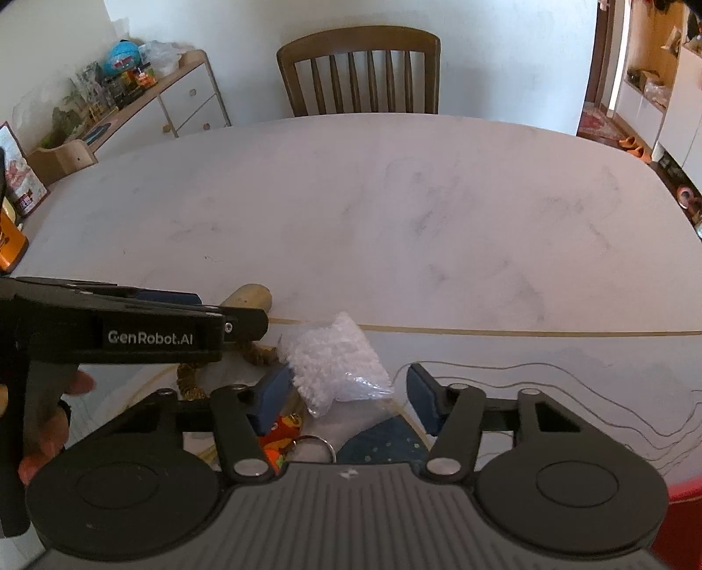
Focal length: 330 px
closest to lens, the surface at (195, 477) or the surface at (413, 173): the surface at (195, 477)
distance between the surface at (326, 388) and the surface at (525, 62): 112 cm
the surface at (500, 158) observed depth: 29 cm
